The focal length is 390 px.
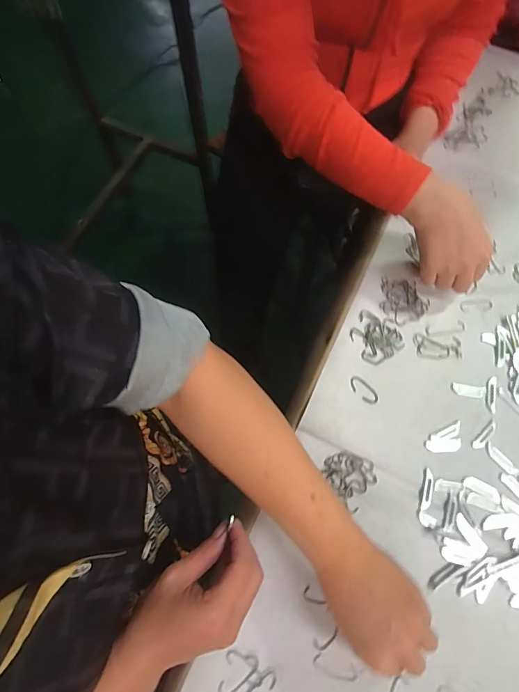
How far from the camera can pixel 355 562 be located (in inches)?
12.01

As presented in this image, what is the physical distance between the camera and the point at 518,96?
616 mm

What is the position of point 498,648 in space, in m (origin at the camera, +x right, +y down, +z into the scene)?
(0.230, 0.291, 0.374)

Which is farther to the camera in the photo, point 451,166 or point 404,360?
point 451,166

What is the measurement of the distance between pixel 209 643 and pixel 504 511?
0.329m

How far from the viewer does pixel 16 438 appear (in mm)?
220

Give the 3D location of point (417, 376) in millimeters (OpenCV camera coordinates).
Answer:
(190, 36, 466)

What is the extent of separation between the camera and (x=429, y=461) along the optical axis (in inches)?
17.03

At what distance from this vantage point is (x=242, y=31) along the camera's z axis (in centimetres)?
40.7

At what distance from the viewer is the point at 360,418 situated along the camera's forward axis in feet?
1.460

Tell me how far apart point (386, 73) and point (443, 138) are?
0.134 meters

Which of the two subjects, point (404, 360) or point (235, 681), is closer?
point (235, 681)

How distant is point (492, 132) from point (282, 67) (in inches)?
15.25

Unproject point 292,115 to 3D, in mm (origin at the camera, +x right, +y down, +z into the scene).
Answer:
(36, -253, 425)

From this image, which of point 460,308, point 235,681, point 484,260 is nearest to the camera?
point 235,681

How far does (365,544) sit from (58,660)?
222 millimetres

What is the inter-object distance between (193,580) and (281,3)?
0.532 m

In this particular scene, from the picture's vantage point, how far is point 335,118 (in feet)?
1.335

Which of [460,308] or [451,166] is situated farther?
[451,166]

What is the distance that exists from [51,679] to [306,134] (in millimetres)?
504

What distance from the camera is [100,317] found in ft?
0.804

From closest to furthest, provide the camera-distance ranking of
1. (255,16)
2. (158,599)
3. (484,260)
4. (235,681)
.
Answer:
(158,599) → (235,681) → (255,16) → (484,260)

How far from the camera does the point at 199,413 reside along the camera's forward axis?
0.305 meters
